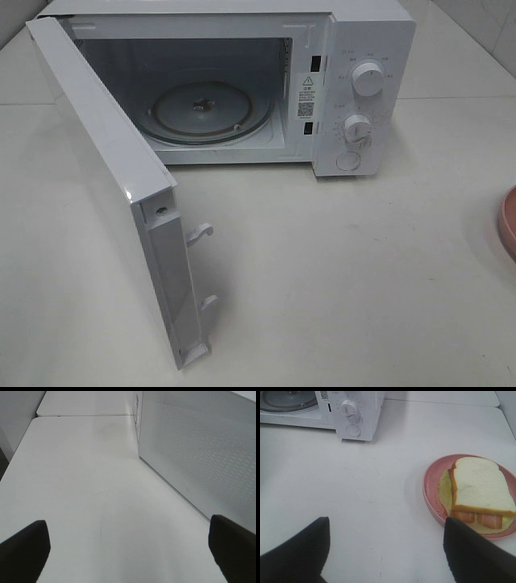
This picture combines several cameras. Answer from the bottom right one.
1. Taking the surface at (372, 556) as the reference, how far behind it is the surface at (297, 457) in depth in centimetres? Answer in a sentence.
How much farther the surface at (297, 457) is than the surface at (372, 556) from the camera: 15.3 centimeters.
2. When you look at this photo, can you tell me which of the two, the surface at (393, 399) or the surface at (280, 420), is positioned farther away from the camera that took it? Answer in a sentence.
From the camera's viewpoint, the farther of the surface at (393, 399) and the surface at (280, 420) is the surface at (393, 399).
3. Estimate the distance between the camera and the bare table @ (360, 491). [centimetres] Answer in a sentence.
The bare table @ (360, 491) has a depth from the camera of 44.1 centimeters.
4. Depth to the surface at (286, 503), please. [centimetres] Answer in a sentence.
The camera is separated from the surface at (286, 503) by 41.8 centimeters.
